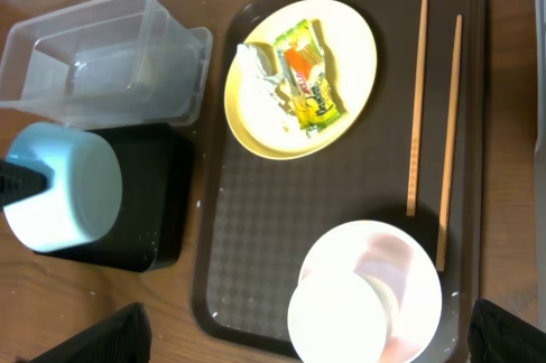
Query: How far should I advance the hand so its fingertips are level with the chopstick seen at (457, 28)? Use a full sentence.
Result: Moving straight along its axis, the tool tip reaches the level of the chopstick seen at (457, 28) after 30.1 cm.
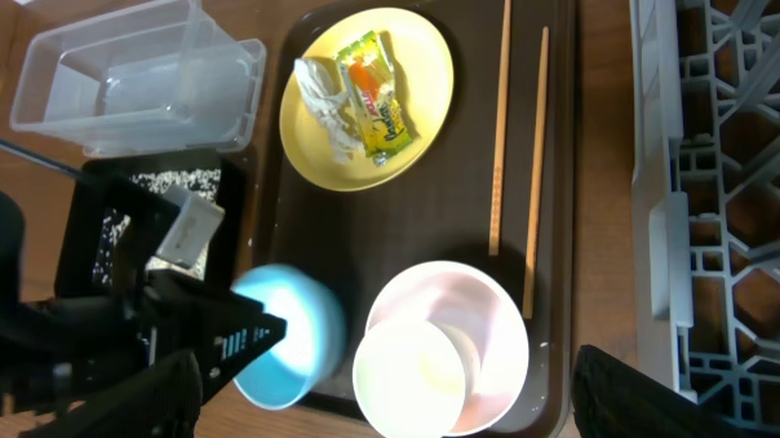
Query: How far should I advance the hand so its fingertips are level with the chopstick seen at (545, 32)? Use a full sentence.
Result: Moving straight along its axis, the tool tip reaches the level of the chopstick seen at (545, 32) after 31.0 cm.
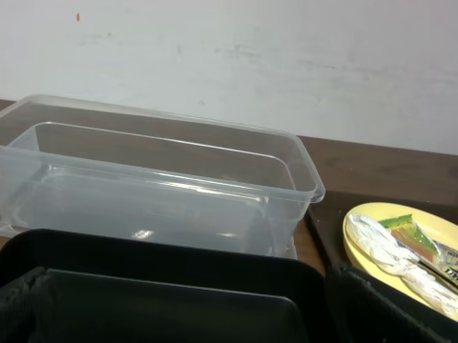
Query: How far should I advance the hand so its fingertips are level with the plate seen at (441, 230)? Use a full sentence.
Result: Moving straight along its axis, the tool tip reaches the level of the plate after 24.0 cm.
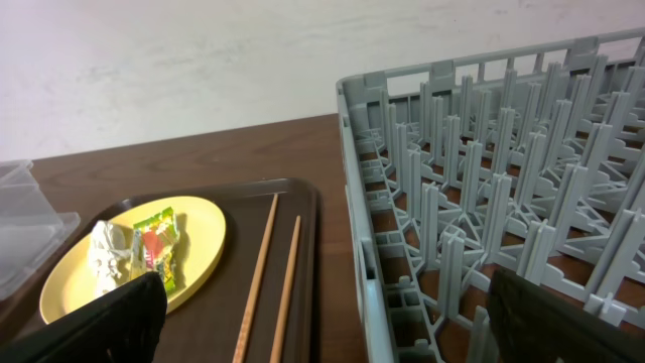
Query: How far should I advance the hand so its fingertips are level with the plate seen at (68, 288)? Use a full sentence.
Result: Moving straight along its axis, the tool tip reaches the level of the plate after 18.1 cm.
